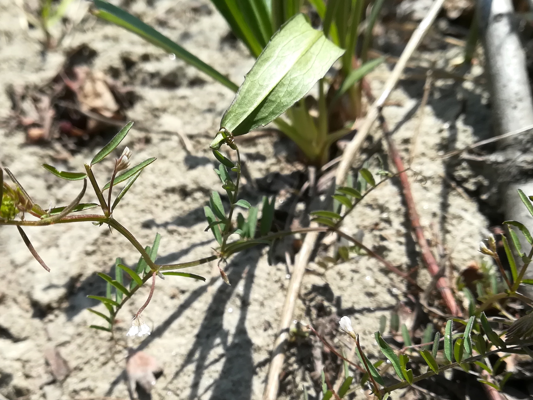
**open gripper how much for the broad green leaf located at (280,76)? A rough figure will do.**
16 mm.

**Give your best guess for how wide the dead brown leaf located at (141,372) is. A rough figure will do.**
10 mm.

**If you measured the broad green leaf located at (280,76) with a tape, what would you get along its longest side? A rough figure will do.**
43 mm.

